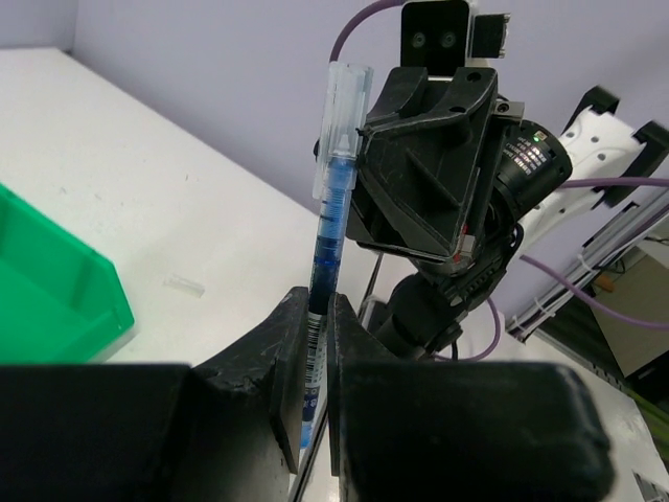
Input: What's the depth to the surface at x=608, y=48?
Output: 0.560 m
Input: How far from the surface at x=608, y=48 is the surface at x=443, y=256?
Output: 0.569 m
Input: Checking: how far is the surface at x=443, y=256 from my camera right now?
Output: 0.192 m
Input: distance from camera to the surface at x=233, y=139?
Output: 0.774 m
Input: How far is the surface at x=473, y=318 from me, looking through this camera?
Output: 0.747 m
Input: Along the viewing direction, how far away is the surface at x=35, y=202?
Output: 0.461 m
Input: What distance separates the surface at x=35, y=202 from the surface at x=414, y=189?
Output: 0.469 m
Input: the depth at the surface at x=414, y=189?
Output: 0.181 m
